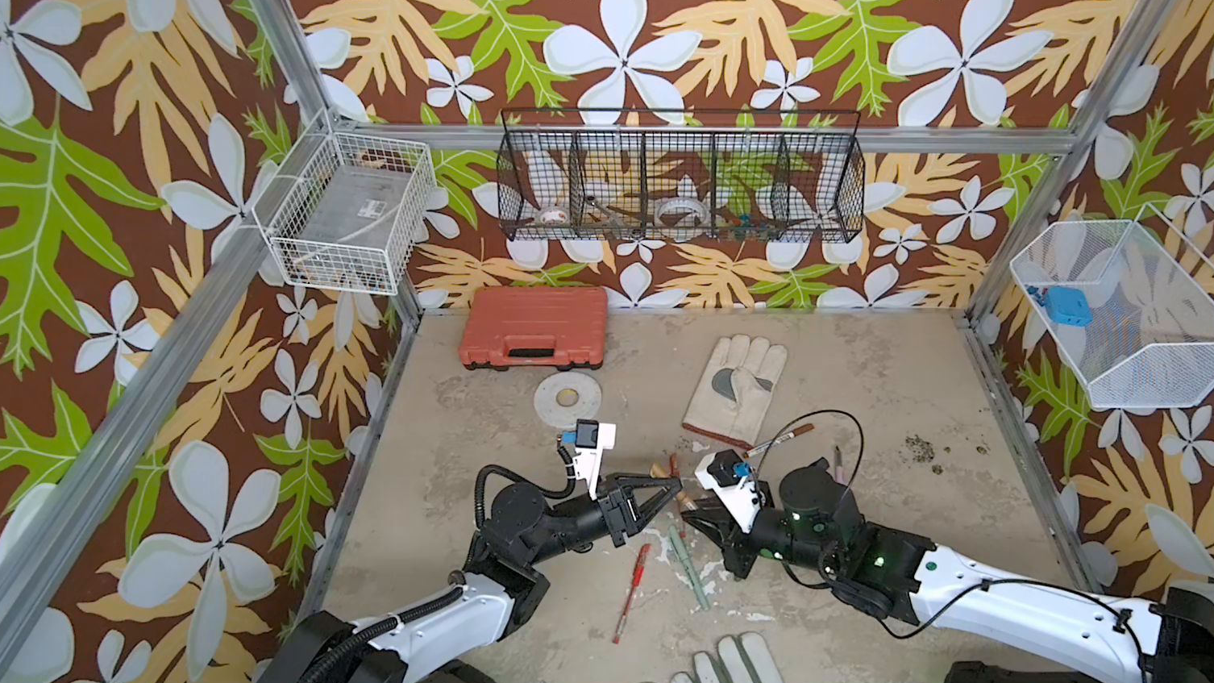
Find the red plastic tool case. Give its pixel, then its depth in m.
(548, 327), 1.163 m
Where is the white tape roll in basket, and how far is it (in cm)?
(681, 214), 110.3 cm
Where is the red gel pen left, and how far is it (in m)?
(645, 551), 0.906 m
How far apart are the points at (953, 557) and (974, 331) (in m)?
0.834
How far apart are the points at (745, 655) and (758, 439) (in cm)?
35.2
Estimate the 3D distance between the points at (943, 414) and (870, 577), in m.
0.597
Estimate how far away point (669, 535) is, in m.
0.916
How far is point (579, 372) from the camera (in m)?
1.112
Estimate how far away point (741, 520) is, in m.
0.658
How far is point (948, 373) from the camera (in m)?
1.134
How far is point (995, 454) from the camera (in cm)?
102.5
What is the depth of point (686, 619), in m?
0.846
